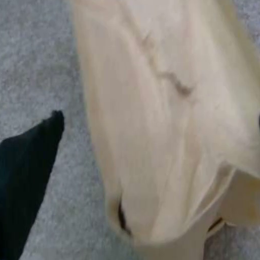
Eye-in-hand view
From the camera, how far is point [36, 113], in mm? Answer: approx. 249 mm
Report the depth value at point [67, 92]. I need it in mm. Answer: approx. 252 mm
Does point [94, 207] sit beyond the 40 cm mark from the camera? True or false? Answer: false
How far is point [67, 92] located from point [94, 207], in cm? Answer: approx. 10.2 cm
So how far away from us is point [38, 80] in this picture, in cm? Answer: approx. 27.2 cm
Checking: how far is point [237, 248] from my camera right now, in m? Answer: approx. 0.153 m
